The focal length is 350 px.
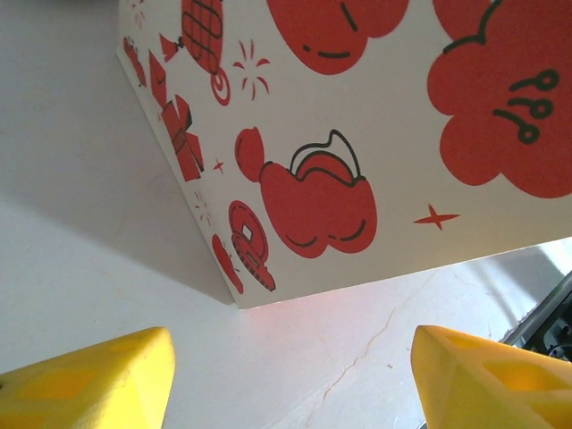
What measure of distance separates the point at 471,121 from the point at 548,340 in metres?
0.391

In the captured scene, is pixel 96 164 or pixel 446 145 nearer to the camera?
pixel 446 145

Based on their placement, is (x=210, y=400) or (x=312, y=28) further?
(x=210, y=400)

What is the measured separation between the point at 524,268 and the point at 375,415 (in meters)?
0.255

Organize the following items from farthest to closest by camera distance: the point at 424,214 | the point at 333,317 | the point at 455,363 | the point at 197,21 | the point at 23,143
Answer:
the point at 333,317, the point at 23,143, the point at 197,21, the point at 424,214, the point at 455,363

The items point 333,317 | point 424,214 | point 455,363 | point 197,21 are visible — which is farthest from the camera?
point 333,317

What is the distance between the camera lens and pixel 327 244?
137 mm

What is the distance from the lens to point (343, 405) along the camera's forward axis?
0.250 m

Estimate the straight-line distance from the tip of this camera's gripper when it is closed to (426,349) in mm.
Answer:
34

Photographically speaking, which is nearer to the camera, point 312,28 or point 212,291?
point 312,28

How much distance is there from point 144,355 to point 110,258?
156mm

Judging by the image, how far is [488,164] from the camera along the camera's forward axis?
0.079m

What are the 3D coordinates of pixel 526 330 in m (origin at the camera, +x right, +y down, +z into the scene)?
(0.250, 0.121, 0.362)

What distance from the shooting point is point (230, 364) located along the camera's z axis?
225 mm

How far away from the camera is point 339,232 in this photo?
5.08 inches

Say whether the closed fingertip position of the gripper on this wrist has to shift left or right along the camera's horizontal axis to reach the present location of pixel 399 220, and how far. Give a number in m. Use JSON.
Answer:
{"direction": "right", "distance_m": 0.032}

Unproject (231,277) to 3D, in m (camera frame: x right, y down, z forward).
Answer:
(-0.035, 0.041, 0.227)

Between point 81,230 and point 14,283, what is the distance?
0.043 meters

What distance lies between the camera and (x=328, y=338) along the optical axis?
0.856 ft

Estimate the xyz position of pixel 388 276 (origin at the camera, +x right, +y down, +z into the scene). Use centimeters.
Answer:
(3.4, 2.1, 11.7)

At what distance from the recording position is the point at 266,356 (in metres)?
0.237

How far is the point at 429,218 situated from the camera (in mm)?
97

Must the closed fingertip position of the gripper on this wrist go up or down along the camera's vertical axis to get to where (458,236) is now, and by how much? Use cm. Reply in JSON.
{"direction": "up", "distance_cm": 2.9}

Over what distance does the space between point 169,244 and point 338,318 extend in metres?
0.137

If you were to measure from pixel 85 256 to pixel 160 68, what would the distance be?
119 mm

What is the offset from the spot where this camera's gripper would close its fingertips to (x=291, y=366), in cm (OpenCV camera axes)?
(0.2, 7.1, 14.9)

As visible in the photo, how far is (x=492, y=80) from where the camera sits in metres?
0.072
